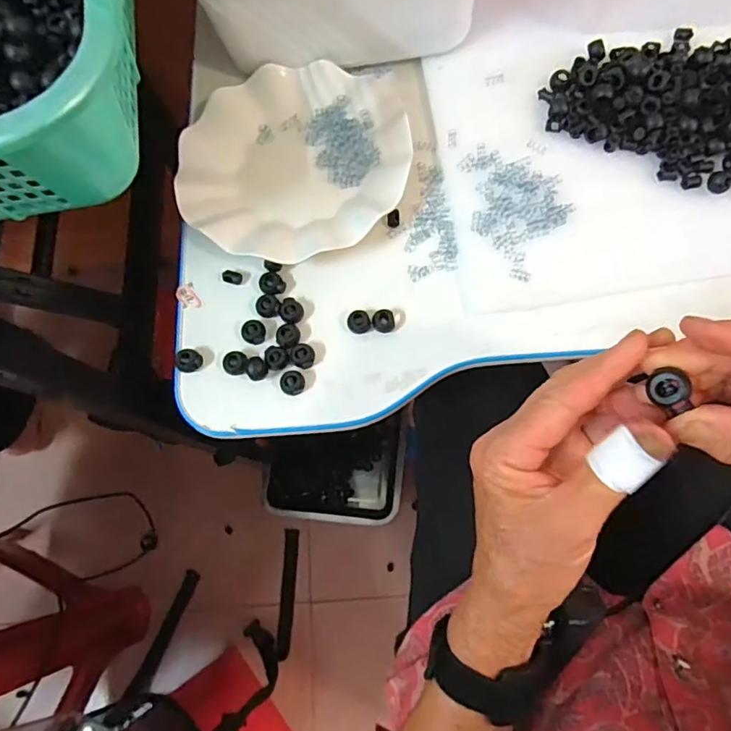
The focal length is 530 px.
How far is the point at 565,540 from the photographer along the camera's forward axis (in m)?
0.23

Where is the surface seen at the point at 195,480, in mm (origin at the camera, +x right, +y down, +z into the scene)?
(-310, 212, 1008)

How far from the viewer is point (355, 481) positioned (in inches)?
38.89

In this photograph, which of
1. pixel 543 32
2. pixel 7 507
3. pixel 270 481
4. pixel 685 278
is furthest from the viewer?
pixel 7 507

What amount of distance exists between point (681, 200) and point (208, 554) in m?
0.94

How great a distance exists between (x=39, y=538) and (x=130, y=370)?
729 millimetres

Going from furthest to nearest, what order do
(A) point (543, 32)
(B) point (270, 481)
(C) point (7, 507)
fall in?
1. (C) point (7, 507)
2. (B) point (270, 481)
3. (A) point (543, 32)

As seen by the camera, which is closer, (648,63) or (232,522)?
(648,63)

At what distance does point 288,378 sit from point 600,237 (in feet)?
0.86

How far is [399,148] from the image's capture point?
42.4 cm

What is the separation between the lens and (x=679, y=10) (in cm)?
46.8

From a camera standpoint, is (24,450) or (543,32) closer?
(543,32)

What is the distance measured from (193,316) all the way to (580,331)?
29.7 cm

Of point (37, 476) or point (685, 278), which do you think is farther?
point (37, 476)

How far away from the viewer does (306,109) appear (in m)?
0.46

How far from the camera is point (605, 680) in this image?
308mm

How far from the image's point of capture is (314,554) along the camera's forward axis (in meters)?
0.99

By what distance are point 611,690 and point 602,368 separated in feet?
0.68

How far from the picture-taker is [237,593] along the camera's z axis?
986 mm

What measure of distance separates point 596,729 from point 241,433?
28.6 cm

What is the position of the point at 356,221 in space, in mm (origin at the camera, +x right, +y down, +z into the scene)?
(-6, -111, 411)

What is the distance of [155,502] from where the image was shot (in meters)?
0.99

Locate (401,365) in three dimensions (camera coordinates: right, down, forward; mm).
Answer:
(27, 0, 397)
